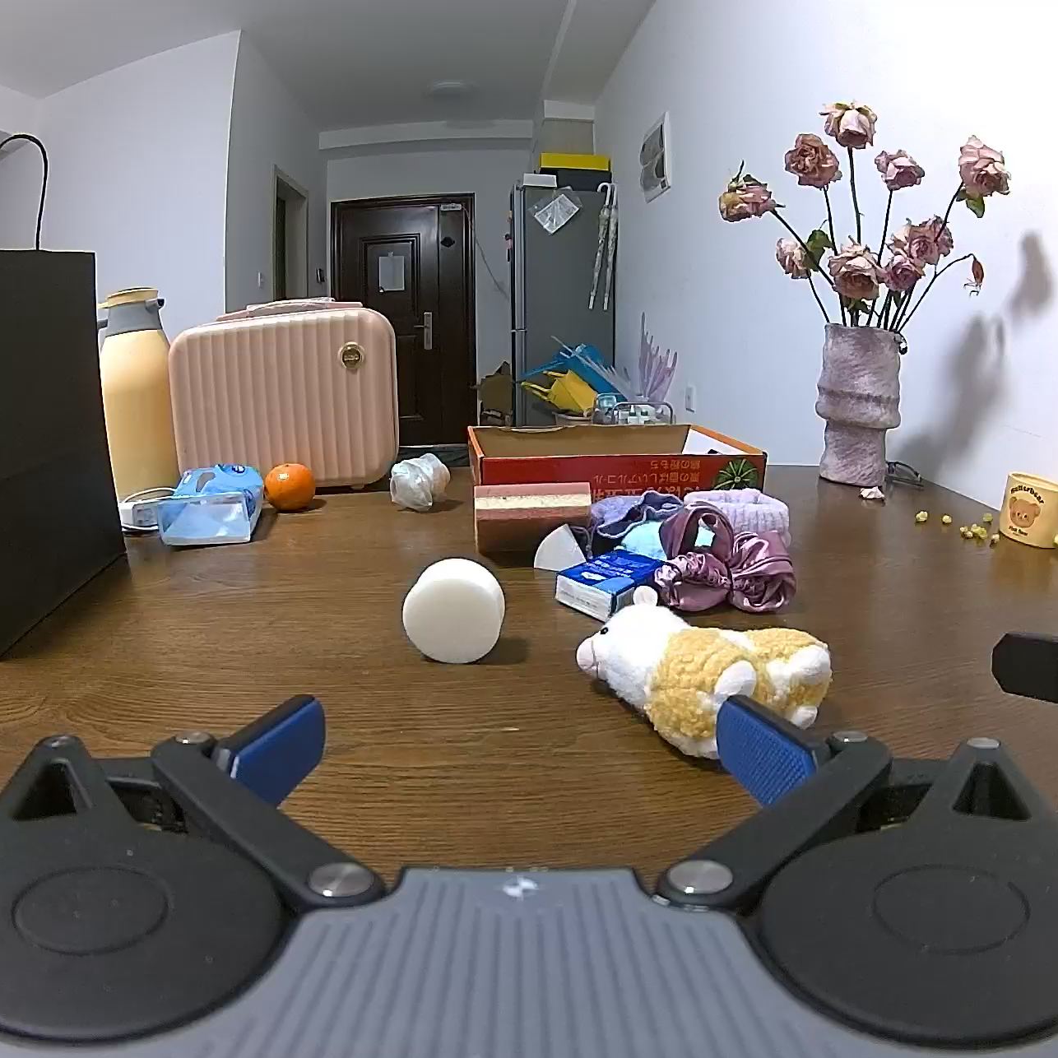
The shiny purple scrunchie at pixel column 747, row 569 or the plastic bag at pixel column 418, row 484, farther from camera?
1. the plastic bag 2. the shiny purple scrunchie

1. the plastic bag

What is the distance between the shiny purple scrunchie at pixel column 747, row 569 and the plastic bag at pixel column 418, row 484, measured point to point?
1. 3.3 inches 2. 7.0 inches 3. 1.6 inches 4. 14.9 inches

4. 14.9 inches

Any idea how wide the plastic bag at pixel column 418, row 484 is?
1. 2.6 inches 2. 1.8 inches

1. 2.6 inches

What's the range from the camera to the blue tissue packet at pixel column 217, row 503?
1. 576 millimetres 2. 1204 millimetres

1. 576 millimetres

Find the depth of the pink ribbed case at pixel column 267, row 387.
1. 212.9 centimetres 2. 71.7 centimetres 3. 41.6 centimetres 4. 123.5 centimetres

2. 71.7 centimetres

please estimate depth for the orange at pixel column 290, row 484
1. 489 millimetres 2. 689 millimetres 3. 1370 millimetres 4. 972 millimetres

2. 689 millimetres

